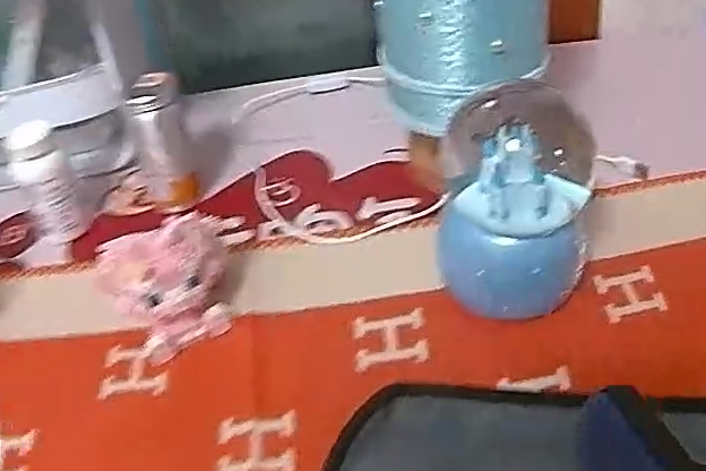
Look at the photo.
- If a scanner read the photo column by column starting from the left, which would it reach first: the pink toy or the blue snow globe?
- the pink toy
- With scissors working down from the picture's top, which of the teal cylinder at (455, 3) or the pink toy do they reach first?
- the teal cylinder
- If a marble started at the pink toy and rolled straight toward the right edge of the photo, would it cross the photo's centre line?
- yes
